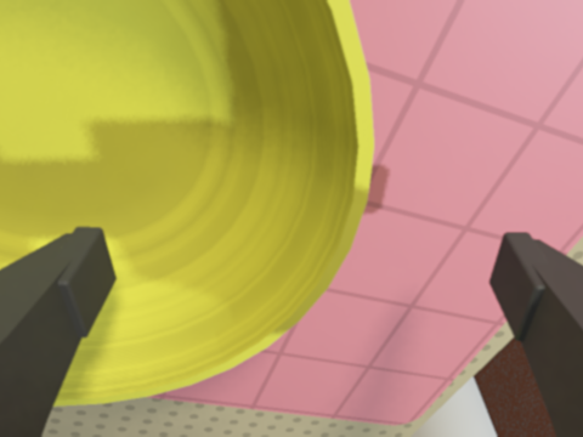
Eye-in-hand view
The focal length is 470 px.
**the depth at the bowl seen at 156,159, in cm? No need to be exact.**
13cm.

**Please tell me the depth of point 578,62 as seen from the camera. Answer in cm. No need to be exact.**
12cm.

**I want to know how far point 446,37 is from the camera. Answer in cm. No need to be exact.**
11cm.

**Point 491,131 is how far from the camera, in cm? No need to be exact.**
13cm.

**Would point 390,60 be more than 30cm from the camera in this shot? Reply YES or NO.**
NO.

